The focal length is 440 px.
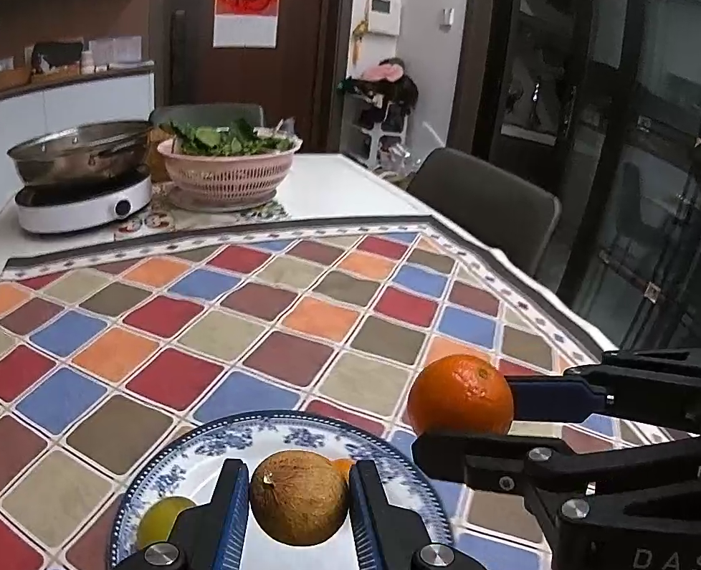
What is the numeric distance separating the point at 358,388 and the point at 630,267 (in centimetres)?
130.8

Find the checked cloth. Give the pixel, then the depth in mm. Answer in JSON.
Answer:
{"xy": [175, 333], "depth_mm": 414}

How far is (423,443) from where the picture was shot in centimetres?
13.6

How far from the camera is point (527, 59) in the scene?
7.550 ft

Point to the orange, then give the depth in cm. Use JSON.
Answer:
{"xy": [459, 394], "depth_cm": 14.2}

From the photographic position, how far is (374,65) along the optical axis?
217.3cm

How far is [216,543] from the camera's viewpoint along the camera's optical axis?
0.074 meters

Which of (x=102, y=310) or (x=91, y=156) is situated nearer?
(x=102, y=310)

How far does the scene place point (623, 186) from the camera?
1.253 m

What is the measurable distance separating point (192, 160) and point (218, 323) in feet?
1.017

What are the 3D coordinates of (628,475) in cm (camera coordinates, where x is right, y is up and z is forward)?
(7.2, -4.3, 8.8)

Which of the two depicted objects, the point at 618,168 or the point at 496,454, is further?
the point at 618,168

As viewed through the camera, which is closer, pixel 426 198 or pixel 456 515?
pixel 456 515

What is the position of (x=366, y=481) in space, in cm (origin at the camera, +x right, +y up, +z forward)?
(0.5, -4.9, 10.4)

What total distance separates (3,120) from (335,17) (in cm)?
163.8

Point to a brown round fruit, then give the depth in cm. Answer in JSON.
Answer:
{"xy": [298, 500], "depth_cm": 9.8}

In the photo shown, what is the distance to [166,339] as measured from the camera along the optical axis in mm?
404

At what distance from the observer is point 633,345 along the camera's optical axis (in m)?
1.272

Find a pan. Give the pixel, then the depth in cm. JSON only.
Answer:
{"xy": [85, 171], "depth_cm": 57.0}

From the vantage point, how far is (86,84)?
4.588ft

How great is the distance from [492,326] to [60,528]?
0.481m

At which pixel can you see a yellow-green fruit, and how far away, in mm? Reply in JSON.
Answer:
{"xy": [160, 518], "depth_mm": 196}
